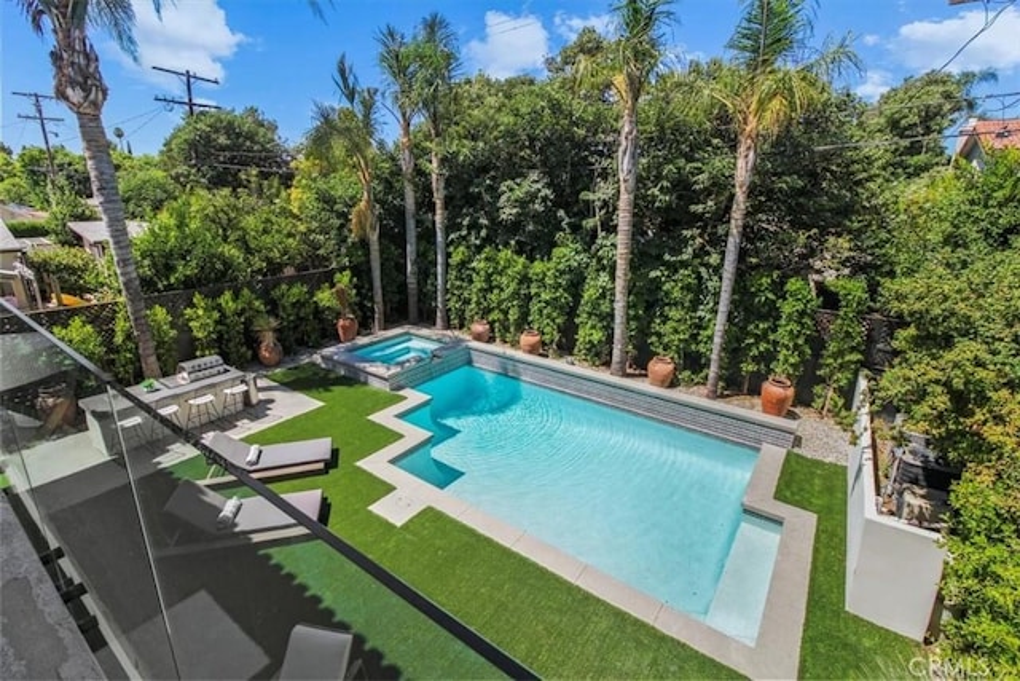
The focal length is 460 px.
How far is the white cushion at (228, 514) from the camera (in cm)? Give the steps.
Opposite edges: (235, 496), (223, 527)
Real size ~ 22.9 cm
Size in the image = sqrt((235 - 223)**2 + (527 - 496)**2) = 33 px
Depth = focal length * real size / size in the image = 460 * 22.9 / 33 = 319.2 cm
